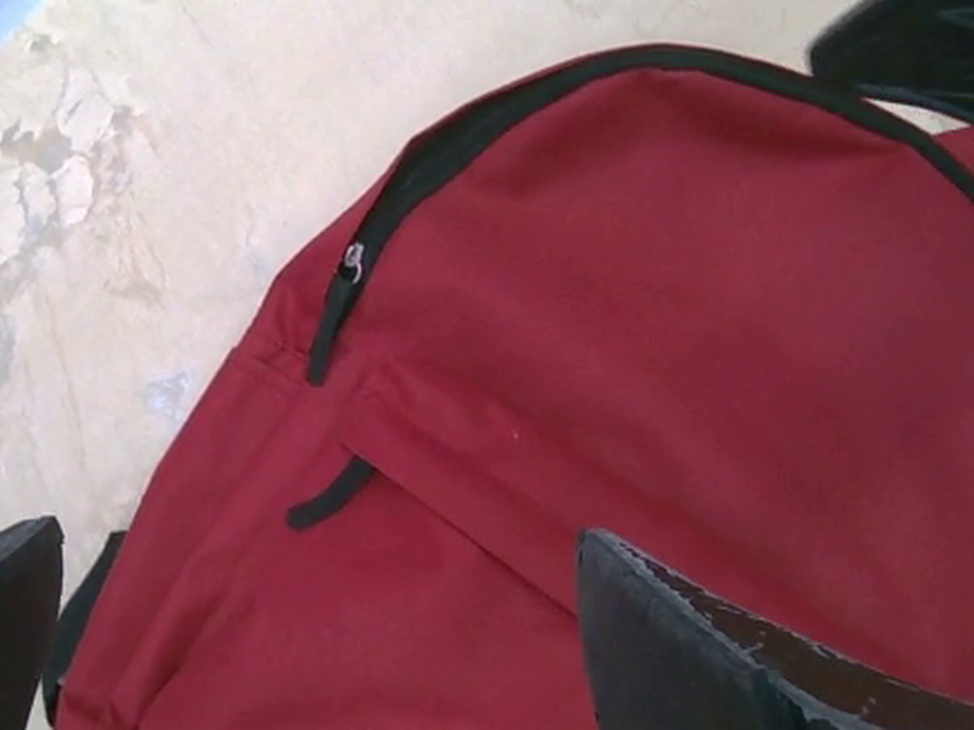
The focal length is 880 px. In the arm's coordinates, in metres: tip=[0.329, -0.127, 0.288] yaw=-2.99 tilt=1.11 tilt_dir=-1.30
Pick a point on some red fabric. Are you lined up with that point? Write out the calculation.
Red fabric: pixel (701, 323)
Going straight down, the gripper lands at: (436, 584)
Gap right in the image ≈ 0.101 m
Gap up in the image ≈ 0.097 m
Image right, in the arm's axes = (cos(yaw), sin(yaw)) = (cos(-2.99), sin(-2.99)) = (-0.989, -0.151)
Image up, in the arm's axes = (-sin(yaw), cos(yaw)) = (0.151, -0.989)
Move = gap right * image right + gap up * image up = 0.101 * (-0.989, -0.151) + 0.097 * (0.151, -0.989) = (-0.085, -0.111) m
Target = tip + move = (0.329, -0.127) + (-0.085, -0.111) = (0.244, -0.238) m
Distance to move = sqrt((-0.085)^2 + (-0.111)^2) = 0.140 m
Lined up (within 0.02 m)? 0.140 >= 0.02, so no
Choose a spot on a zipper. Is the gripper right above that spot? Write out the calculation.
Zipper: pixel (444, 148)
Going straight down, the gripper lands at: (436, 584)
Gap right in the image ≈ 0.006 m
Gap up in the image ≈ 0.175 m
Image right, in the arm's axes = (cos(yaw), sin(yaw)) = (cos(-2.99), sin(-2.99)) = (-0.989, -0.151)
Image up, in the arm's axes = (-sin(yaw), cos(yaw)) = (0.151, -0.989)
Move = gap right * image right + gap up * image up = 0.006 * (-0.989, -0.151) + 0.175 * (0.151, -0.989) = (0.020, -0.174) m
Target = tip + move = (0.329, -0.127) + (0.020, -0.174) = (0.349, -0.301) m
Distance to move = sqrt(0.020^2 + (-0.174)^2) = 0.175 m
Lined up (within 0.02 m)? 0.175 >= 0.02, so no
